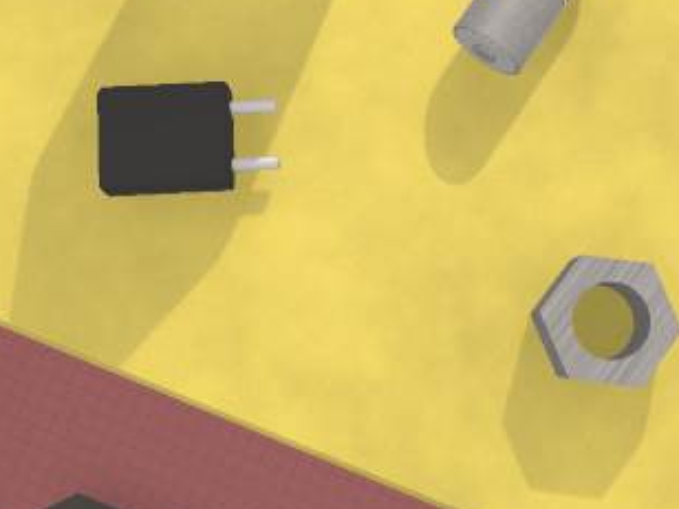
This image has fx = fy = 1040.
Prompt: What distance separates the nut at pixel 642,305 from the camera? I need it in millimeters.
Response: 321 mm

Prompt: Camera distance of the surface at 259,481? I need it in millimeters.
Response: 1145 mm

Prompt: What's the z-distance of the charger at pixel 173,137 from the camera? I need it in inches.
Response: 13.0 in

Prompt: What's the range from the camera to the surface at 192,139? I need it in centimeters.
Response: 33.1 cm

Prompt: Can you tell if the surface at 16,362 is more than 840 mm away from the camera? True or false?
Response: true

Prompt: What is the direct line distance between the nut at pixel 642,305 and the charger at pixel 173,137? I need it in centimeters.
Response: 15.7 cm

